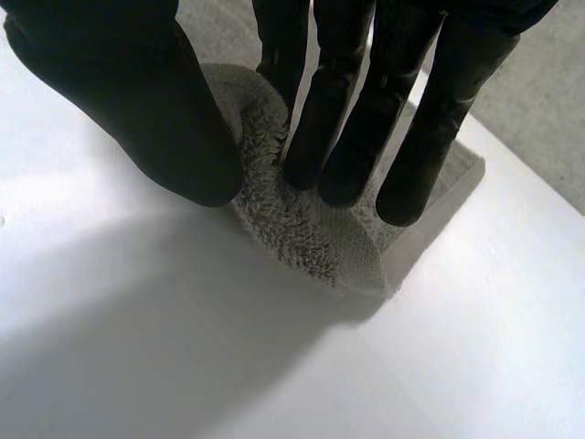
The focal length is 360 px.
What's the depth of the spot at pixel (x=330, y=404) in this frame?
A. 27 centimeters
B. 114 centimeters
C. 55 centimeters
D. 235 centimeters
A
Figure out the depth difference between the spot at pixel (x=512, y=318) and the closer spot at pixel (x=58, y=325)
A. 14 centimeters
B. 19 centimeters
A
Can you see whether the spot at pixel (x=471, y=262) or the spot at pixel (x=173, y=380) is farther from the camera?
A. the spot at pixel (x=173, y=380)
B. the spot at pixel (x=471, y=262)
B
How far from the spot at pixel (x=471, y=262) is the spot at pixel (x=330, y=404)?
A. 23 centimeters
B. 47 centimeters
A
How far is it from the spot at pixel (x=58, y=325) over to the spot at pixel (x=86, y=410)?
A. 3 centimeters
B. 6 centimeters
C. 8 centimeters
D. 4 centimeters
B
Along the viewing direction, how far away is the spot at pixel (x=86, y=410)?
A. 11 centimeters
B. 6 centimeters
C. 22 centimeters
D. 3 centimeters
C
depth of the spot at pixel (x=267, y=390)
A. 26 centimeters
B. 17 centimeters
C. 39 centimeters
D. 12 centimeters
A
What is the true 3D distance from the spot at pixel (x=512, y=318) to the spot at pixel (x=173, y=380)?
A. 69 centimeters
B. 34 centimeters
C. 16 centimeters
B
